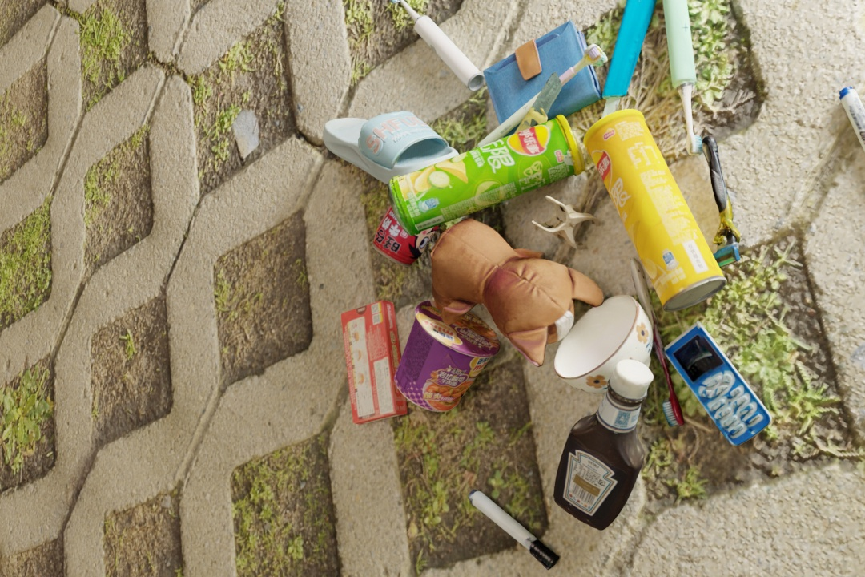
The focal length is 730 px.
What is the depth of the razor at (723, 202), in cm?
76.6
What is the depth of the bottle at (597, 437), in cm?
73.9
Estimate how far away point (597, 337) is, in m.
0.743
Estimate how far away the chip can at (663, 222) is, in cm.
77.6
